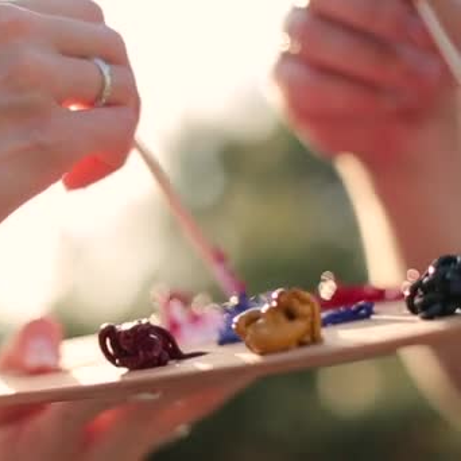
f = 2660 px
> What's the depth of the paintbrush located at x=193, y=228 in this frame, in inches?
42.2 in
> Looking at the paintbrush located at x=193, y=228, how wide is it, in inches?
0.3 in
